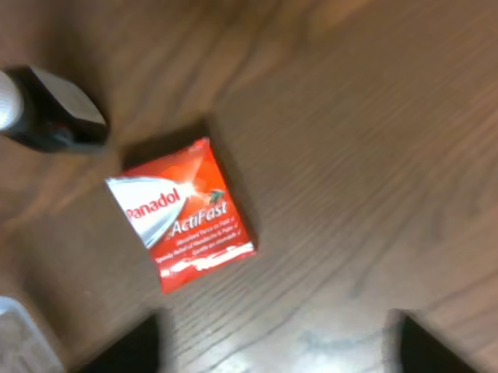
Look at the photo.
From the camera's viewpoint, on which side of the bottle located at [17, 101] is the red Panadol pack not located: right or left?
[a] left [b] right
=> [a]
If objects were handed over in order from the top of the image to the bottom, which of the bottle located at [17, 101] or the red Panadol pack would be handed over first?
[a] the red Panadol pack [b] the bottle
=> [b]
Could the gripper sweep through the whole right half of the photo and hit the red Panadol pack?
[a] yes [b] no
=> [b]
